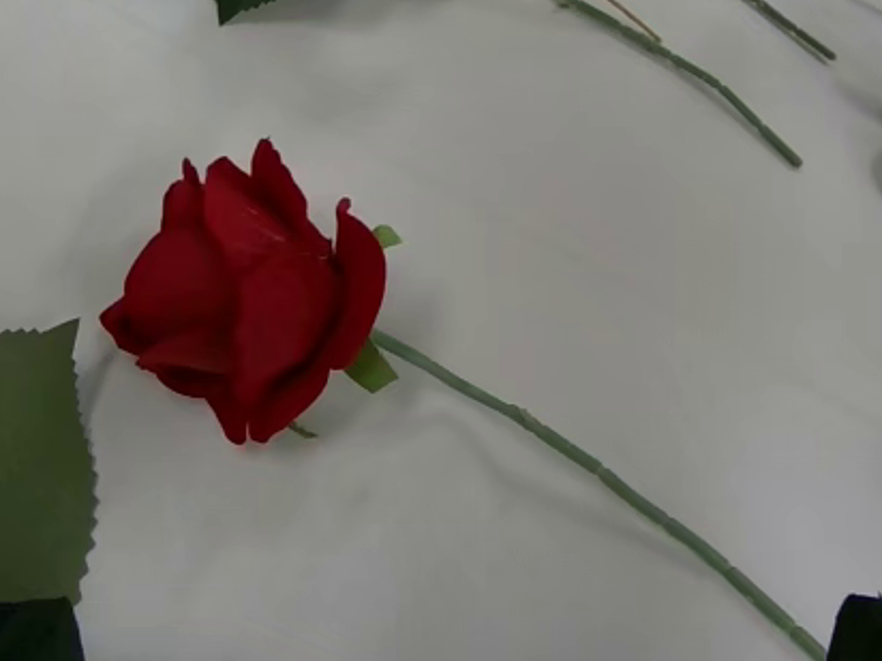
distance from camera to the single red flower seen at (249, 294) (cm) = 23.9
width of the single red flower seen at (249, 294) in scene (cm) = 7.2
